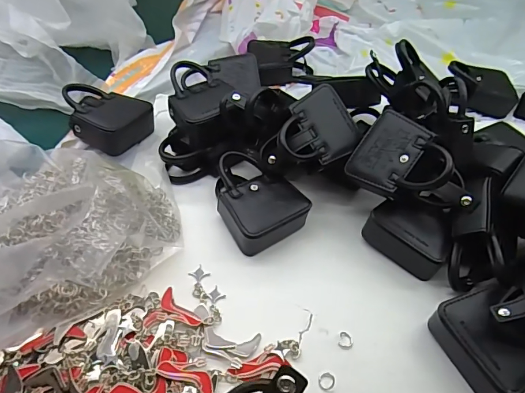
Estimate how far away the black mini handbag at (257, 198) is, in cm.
40.1
